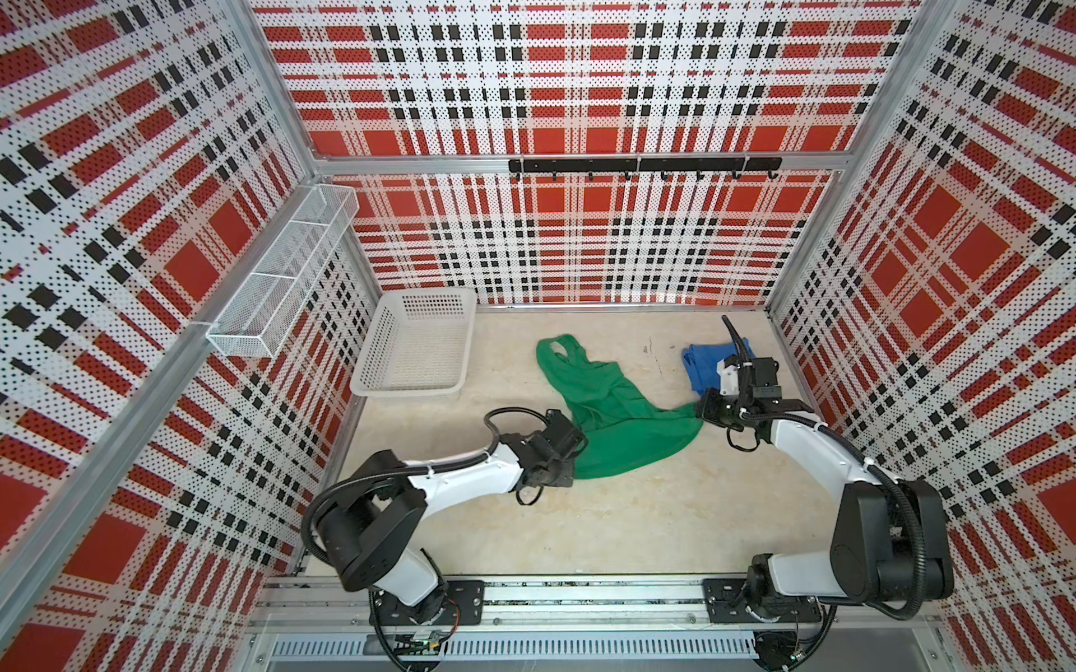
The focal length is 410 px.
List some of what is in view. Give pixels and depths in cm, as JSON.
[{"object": "white plastic laundry basket", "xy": [417, 343], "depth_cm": 115.2}]
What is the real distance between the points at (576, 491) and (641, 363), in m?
0.395
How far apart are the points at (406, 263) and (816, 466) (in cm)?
106.3
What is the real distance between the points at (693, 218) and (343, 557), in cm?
101.5
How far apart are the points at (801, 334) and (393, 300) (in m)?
1.147
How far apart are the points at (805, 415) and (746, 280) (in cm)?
68.8
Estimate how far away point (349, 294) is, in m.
1.098
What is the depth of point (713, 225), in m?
1.076
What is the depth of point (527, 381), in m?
1.071
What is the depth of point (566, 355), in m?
1.116
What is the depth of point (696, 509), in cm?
86.4
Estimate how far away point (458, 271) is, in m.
1.192
